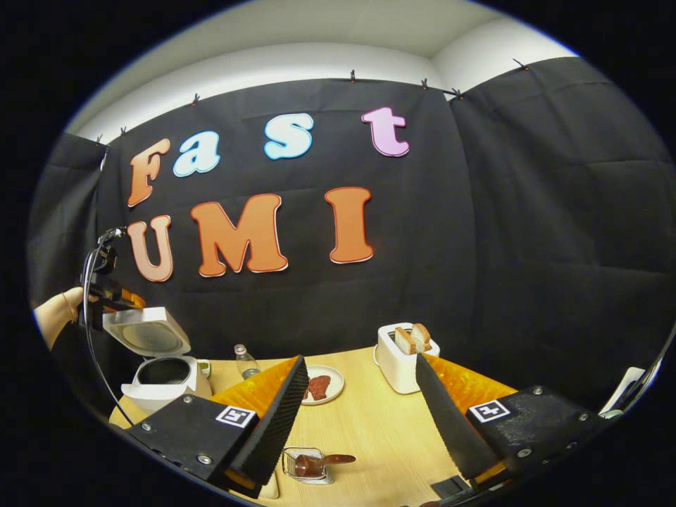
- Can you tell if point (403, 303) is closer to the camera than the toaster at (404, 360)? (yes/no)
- no
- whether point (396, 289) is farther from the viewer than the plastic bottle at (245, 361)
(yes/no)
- yes
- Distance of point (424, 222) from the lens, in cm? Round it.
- approx. 84 cm
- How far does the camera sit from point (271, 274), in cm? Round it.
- approx. 80 cm
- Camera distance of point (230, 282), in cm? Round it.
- approx. 78 cm
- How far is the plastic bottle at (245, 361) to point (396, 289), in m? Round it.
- approx. 0.62 m
